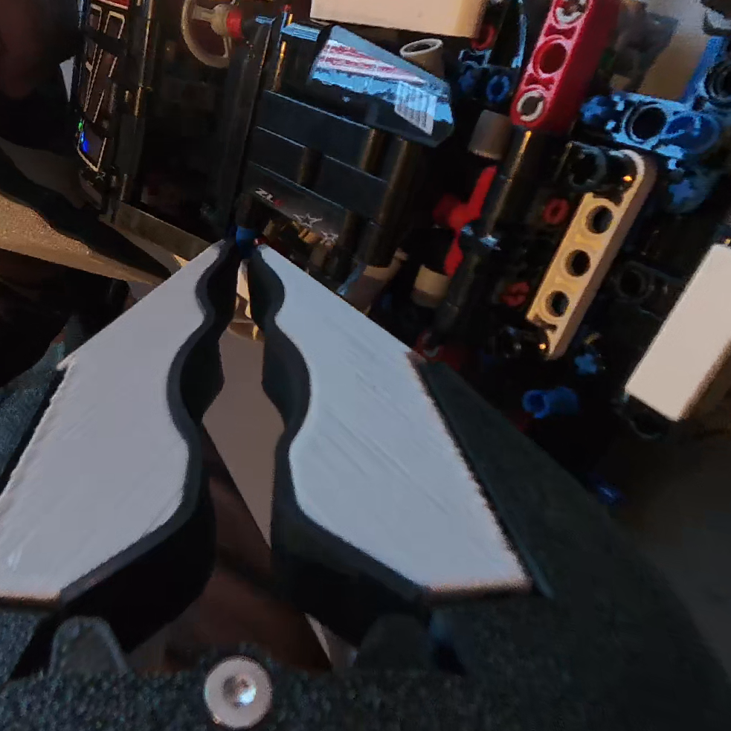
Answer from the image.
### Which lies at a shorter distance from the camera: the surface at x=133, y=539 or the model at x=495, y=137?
surface at x=133, y=539

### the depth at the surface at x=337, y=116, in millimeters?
114

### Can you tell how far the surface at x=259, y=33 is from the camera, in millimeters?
127

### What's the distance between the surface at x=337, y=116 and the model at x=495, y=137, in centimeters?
2.9

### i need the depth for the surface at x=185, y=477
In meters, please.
0.075

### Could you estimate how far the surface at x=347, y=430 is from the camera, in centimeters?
8.6

